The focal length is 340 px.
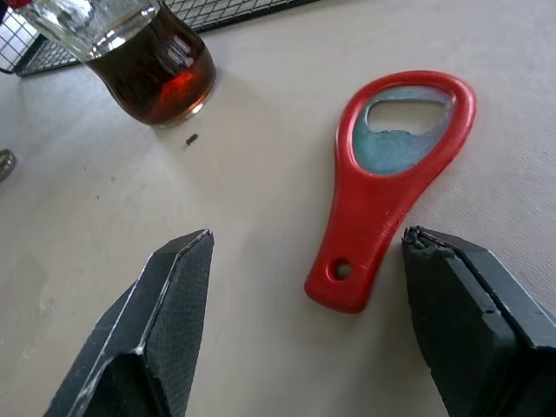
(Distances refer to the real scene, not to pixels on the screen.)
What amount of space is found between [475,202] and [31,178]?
0.881ft

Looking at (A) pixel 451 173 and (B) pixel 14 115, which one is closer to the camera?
(A) pixel 451 173

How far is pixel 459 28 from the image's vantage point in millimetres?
136

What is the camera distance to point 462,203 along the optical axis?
105 mm

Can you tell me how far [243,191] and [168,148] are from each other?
2.53 inches

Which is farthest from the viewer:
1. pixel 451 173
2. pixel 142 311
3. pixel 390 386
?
pixel 451 173

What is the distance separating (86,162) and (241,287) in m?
0.15

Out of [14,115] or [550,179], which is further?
[14,115]

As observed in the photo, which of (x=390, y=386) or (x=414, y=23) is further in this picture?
(x=414, y=23)

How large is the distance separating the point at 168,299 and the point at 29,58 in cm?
39.3

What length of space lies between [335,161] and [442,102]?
0.136ft

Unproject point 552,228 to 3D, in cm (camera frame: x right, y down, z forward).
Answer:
(7.6, 0.6, 9.2)

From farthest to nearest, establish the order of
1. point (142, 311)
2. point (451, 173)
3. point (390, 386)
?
point (451, 173) > point (390, 386) > point (142, 311)

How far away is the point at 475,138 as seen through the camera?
0.369 feet

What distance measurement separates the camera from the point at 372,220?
10.5cm

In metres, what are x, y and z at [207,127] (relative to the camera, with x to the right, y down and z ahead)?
(-0.035, -0.042, 0.181)

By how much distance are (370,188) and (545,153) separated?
0.170 feet

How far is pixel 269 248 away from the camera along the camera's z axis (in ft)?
0.42

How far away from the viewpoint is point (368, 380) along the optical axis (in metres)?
0.09

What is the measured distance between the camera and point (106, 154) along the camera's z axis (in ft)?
0.69

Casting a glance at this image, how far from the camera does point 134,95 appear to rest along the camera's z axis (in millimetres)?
170

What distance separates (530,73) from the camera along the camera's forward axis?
0.12 meters

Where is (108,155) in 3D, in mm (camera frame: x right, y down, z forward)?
(-101, -31, 208)
